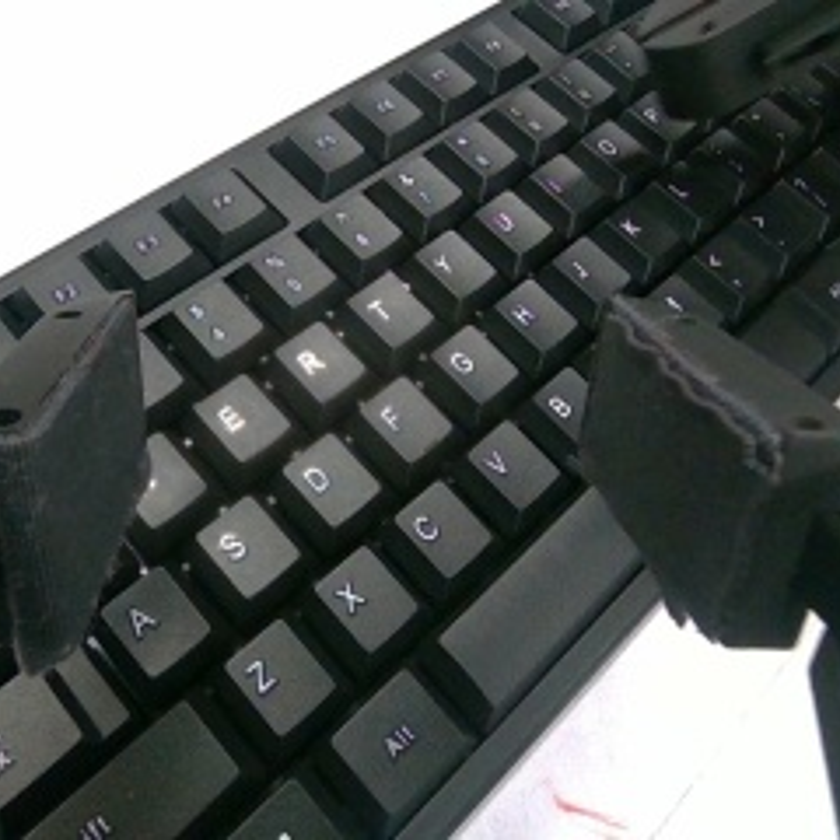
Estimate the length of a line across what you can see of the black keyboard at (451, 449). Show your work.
Physical span ≈ 13.1 cm
Endpoints: (272, 129), (582, 681)
Span in the image = √((582 − 272)² + (681 − 129)²) = 633 px
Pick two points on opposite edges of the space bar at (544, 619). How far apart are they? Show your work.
Physical span ≈ 1.6 cm
Endpoints: (501, 576), (568, 643)
Span in the image = √((568 − 501)² + (643 − 576)²) = 95 px
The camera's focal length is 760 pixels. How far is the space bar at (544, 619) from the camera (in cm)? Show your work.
Depth = focal length × physical span / span in the image = 760 × 1.6 / 95 = 12.8 cm
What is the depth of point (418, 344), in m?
0.150
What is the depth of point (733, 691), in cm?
14.5
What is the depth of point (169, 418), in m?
0.139
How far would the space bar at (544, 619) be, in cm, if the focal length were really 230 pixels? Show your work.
Depth = focal length × physical span / span in the image = 230 × 1.6 / 95 = 3.9 cm
